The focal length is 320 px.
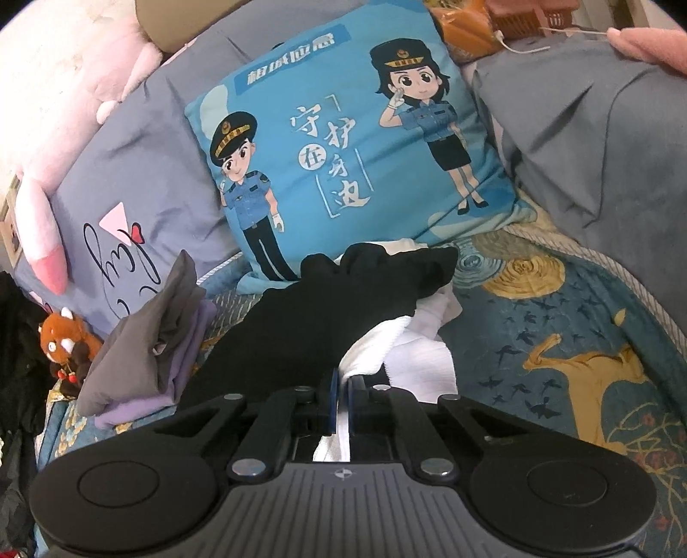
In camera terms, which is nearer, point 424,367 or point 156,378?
point 424,367

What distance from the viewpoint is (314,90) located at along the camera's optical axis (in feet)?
1.111

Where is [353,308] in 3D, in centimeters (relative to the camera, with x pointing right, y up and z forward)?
(0.4, -0.5, 17.9)

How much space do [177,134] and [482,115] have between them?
48.9 cm

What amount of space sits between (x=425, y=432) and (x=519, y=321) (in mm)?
209

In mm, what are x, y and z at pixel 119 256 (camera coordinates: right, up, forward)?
(-511, 100, 590)

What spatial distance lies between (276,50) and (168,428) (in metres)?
0.498

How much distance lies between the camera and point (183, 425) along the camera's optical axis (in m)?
0.070

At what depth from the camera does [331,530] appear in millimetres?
41

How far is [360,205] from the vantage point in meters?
0.349

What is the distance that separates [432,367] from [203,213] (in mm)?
515

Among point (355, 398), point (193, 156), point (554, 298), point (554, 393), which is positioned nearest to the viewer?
point (355, 398)

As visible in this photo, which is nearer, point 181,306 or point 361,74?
point 361,74

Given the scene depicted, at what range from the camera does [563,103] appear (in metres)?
0.183

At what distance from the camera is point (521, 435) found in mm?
62

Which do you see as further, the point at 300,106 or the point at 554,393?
the point at 300,106

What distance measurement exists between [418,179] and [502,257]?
127 mm

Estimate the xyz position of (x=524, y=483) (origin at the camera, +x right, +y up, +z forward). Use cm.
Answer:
(3.4, -3.5, 4.7)

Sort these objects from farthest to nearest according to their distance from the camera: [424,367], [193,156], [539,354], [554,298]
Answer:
[193,156]
[554,298]
[539,354]
[424,367]

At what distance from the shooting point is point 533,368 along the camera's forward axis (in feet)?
0.659

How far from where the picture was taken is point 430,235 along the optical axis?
0.347m

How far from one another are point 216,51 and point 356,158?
0.356 metres

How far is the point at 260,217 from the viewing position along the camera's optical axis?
0.392 m
